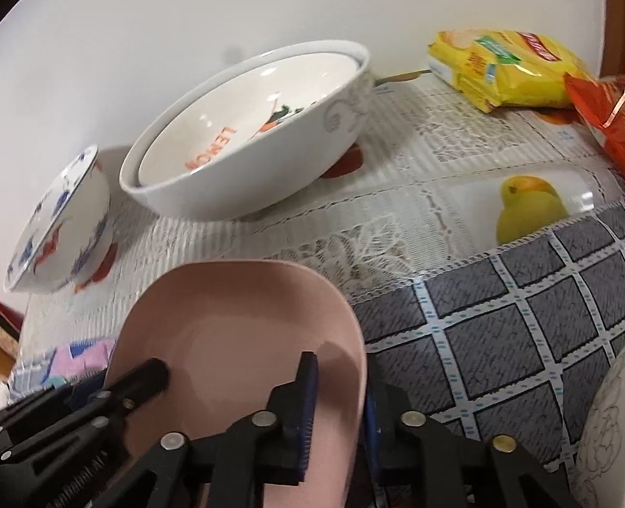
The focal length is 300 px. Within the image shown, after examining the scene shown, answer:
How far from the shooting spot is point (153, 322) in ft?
0.501

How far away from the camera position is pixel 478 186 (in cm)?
15.1

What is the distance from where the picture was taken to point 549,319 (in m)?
0.100

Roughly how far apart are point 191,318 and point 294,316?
2.55 inches

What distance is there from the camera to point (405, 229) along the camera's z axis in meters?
0.150

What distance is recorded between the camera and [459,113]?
0.677ft

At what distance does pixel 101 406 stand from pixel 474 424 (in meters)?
0.155

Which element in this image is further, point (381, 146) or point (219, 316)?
point (381, 146)

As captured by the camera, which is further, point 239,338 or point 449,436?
point 239,338

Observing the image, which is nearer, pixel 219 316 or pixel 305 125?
pixel 305 125

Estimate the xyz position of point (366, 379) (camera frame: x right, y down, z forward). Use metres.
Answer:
(0.017, 0.041, 0.090)

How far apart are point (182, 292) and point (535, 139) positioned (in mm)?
264

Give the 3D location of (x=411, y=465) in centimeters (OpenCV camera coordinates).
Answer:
(2.4, 5.1, 5.7)

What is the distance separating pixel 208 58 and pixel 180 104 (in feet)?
0.191

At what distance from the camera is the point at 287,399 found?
86 mm

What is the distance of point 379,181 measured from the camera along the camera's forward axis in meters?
0.183

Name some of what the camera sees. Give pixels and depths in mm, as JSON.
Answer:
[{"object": "nested white bowls", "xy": [246, 150], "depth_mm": 127}]

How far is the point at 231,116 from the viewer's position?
259 millimetres
